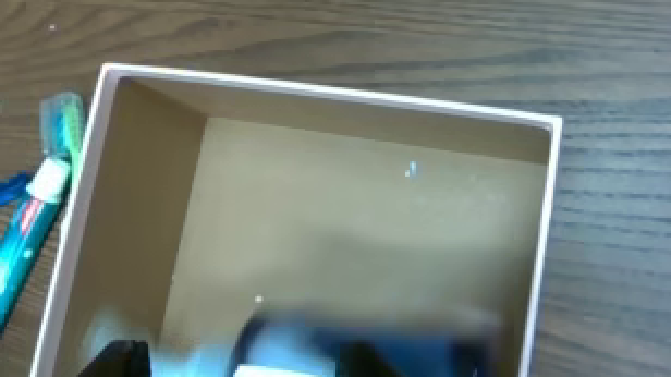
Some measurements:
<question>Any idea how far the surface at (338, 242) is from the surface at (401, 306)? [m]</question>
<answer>Roughly 0.043 m.</answer>
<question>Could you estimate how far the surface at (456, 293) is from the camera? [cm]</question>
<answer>Roughly 34.5 cm.</answer>
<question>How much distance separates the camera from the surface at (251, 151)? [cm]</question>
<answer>Roughly 38.1 cm.</answer>
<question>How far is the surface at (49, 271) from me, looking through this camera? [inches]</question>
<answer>Roughly 16.0 in.</answer>
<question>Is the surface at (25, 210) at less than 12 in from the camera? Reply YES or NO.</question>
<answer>NO.</answer>
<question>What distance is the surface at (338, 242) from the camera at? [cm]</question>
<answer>Roughly 36.3 cm.</answer>
